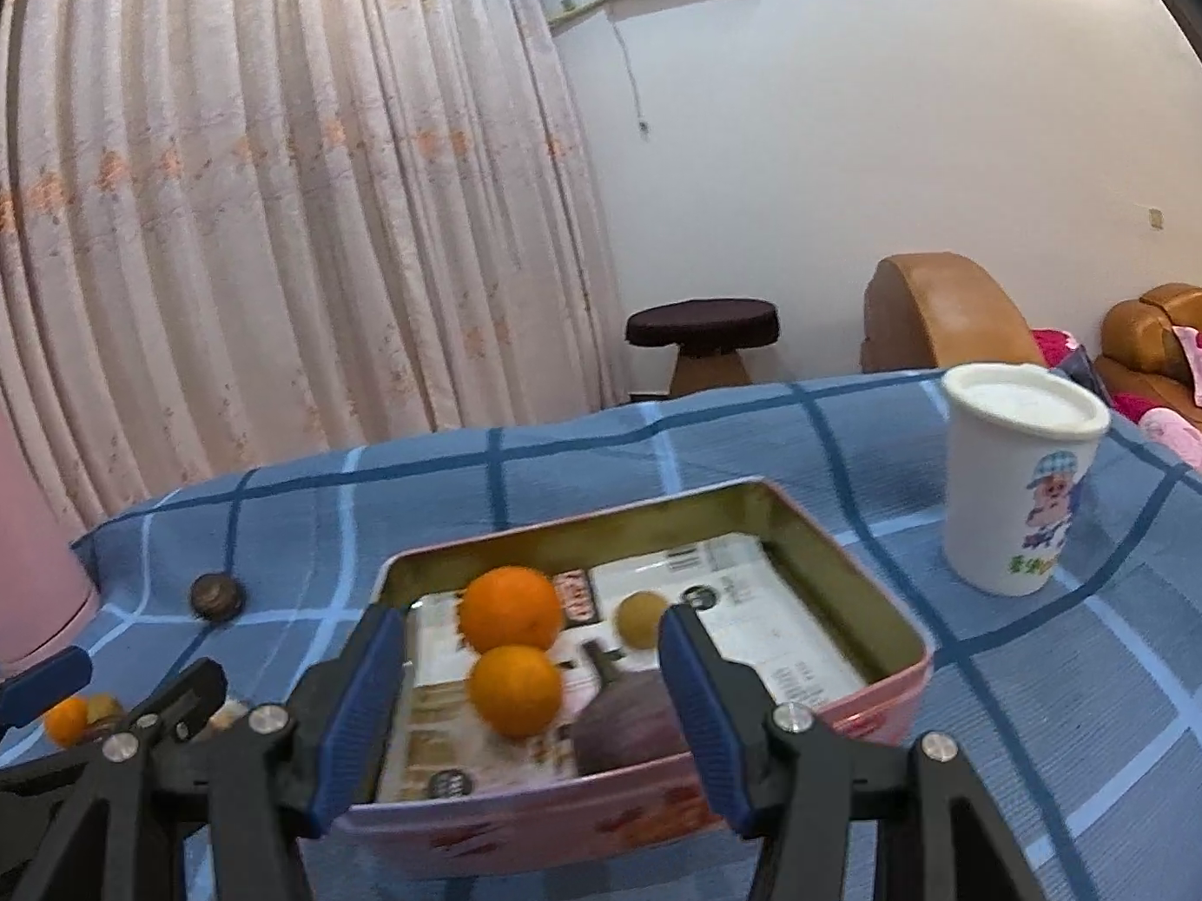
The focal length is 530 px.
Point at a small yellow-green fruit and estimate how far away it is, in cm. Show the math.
Position in the image: (638, 613)
Opposite edges: (630, 647), (647, 591)
Span in pixels = sqrt((647 - 630)**2 + (647 - 591)**2) = 59 px
Actual span ~ 2.6 cm
Depth = focal length * actual span / span in pixels = 530 * 2.6 / 59 = 23.4 cm
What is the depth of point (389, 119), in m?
1.268
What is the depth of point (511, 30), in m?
1.640
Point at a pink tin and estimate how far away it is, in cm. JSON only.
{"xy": [615, 812], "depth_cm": 12.8}
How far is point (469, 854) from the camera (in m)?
0.133
